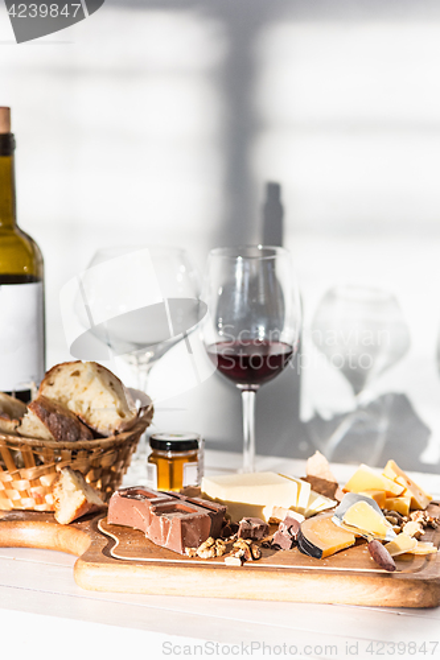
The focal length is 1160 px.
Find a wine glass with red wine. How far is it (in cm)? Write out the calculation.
Pixel: (250, 322)
Edges: (250, 246), (250, 470)
Size in pixels = 470 - 246 = 224 px
Physical size ~ 21.4 cm
Distance = focal length * physical size / size in pixels = 1160 * 21.4 / 224 = 110.8 cm
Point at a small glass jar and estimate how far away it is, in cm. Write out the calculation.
Pixel: (175, 461)
Edges: (153, 489), (196, 433)
Size in pixels = sqrt((196 - 153)**2 + (489 - 433)**2) = 71 px
Physical size ~ 6.5 cm
Distance = focal length * physical size / size in pixels = 1160 * 6.5 / 71 = 106.2 cm
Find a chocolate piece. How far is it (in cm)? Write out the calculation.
Pixel: (167, 516)
Edges: (109, 504), (221, 527)
Size in pixels = sqrt((221 - 109)**2 + (527 - 504)**2) = 114 px
Physical size ~ 9.2 cm
Distance = focal length * physical size / size in pixels = 1160 * 9.2 / 114 = 93.6 cm
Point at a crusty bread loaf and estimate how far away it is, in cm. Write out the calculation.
Pixel: (91, 395)
Edges: (48, 371), (134, 421)
Size in pixels = sqrt((134 - 48)**2 + (421 - 371)**2) = 99 px
Physical size ~ 8.9 cm
Distance = focal length * physical size / size in pixels = 1160 * 8.9 / 99 = 104.3 cm
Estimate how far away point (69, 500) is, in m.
0.980
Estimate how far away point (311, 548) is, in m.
0.910
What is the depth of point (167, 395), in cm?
134.5
